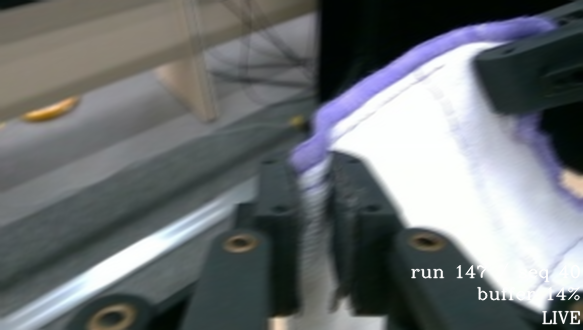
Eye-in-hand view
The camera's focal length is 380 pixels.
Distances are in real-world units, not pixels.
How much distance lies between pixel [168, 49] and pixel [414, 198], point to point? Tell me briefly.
Roughly 1.45 m in a straight line.
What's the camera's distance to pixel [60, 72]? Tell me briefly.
1.21 m or so.
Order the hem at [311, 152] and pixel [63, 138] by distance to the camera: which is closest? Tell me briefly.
The hem at [311, 152] is closer to the camera.
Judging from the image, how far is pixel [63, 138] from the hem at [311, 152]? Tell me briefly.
About 1.82 m.
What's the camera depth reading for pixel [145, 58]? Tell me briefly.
The depth is 1.36 m.
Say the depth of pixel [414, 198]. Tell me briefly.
That's 0.11 m.
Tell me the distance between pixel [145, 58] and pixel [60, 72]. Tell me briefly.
Roughly 0.29 m in a straight line.
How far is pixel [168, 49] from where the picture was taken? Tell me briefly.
Pixel [168, 49] sits about 1.40 m away.
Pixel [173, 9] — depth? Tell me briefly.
The depth is 1.32 m.
